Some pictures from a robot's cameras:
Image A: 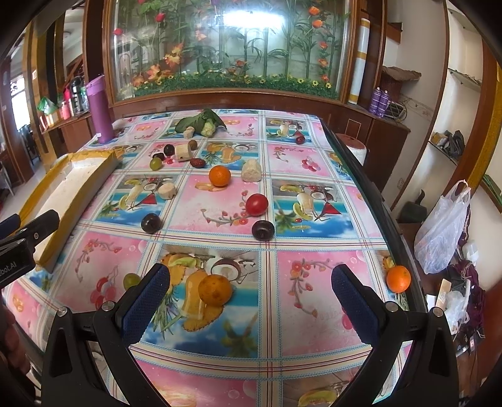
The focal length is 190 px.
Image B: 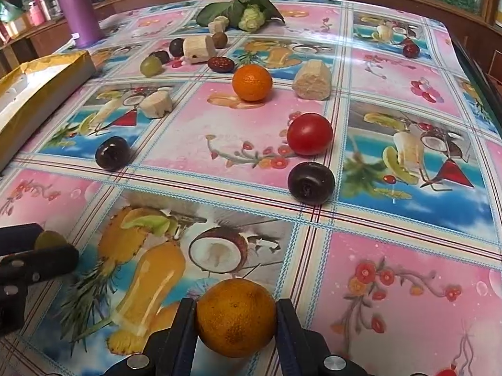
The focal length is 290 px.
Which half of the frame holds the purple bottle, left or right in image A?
right
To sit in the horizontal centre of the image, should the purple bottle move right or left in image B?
right
